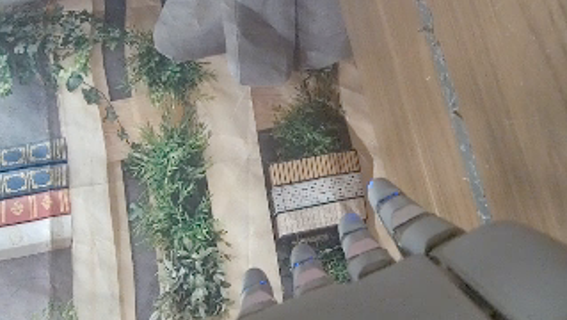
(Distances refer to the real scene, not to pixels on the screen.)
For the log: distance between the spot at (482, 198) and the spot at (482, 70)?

about 7.9 cm

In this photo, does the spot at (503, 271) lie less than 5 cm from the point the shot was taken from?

no

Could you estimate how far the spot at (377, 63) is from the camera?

about 43.2 cm

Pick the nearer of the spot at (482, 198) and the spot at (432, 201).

the spot at (482, 198)

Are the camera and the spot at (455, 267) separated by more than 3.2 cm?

yes

